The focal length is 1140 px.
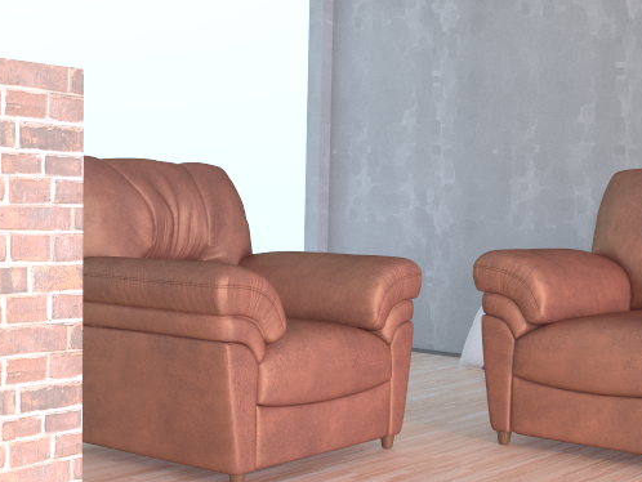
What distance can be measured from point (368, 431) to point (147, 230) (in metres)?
0.94

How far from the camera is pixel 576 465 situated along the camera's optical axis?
137 inches

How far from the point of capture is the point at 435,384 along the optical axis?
5.01m

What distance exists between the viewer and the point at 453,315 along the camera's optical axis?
5.95 m

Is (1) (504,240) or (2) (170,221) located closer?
(2) (170,221)

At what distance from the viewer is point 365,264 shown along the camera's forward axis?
12.0 feet

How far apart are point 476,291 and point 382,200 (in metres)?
0.77

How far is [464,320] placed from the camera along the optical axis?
5.90 meters

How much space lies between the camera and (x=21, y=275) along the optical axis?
2310 millimetres

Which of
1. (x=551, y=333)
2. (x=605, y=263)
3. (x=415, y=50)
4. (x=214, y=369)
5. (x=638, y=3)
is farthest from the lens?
(x=415, y=50)

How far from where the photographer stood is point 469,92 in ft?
19.3

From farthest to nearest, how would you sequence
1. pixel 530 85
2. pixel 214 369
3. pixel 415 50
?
pixel 415 50 > pixel 530 85 > pixel 214 369

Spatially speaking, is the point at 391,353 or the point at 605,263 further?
the point at 605,263

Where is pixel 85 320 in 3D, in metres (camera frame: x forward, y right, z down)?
(3.40, -0.68, 0.23)

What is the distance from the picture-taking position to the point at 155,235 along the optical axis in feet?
12.1

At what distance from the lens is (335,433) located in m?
3.43

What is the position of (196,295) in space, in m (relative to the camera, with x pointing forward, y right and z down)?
(3.06, -0.33, 0.15)

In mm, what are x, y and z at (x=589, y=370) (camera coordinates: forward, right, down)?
(3511, 841, 405)

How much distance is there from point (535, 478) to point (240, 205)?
144cm

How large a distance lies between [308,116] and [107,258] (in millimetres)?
3242

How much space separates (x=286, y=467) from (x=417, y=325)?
9.05ft

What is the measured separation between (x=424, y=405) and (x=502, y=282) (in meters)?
0.94

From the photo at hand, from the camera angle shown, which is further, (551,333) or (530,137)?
(530,137)
